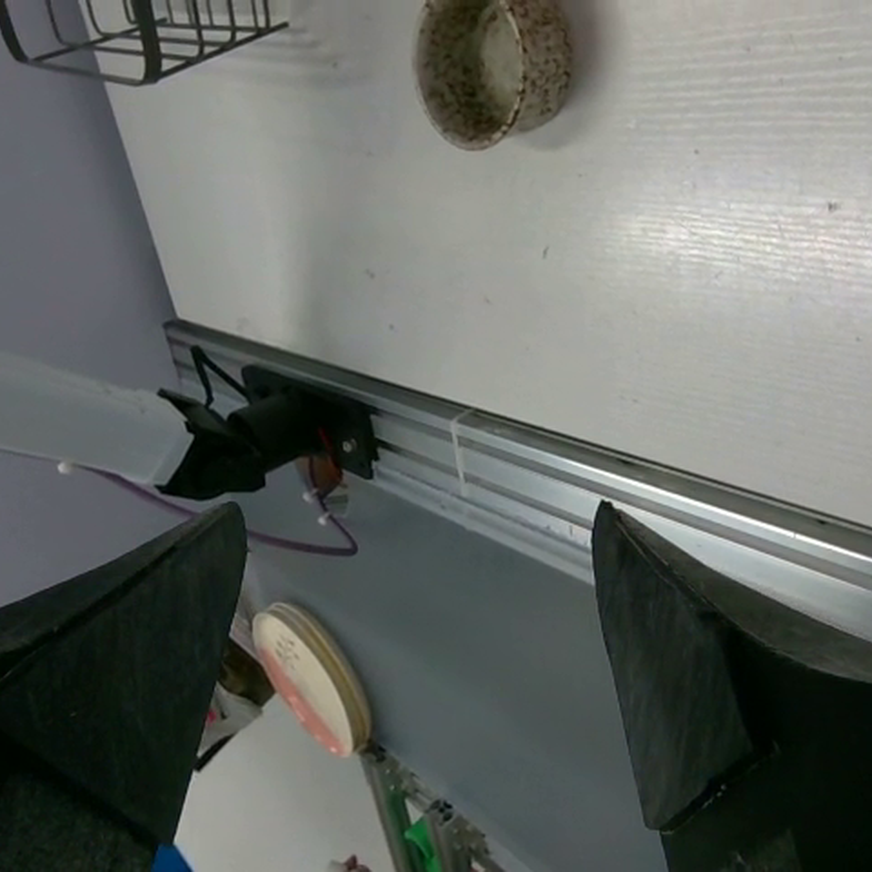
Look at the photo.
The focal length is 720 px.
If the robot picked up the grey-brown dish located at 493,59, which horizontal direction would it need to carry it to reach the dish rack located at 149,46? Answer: left
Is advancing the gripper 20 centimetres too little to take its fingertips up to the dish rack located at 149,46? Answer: yes
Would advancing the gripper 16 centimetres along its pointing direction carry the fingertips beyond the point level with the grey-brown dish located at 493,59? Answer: no
